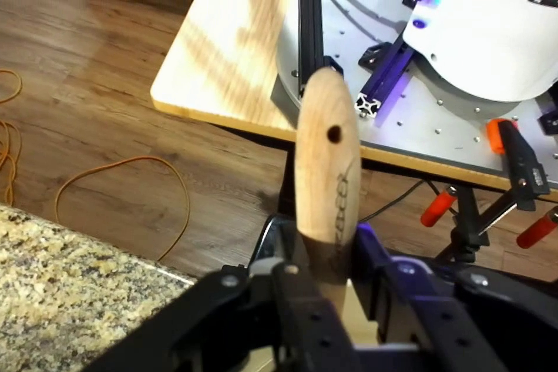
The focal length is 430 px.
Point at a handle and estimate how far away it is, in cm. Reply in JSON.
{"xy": [329, 162], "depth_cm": 14.1}
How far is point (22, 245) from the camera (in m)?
0.426
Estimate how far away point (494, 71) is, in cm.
42.0
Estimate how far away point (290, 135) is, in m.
0.465
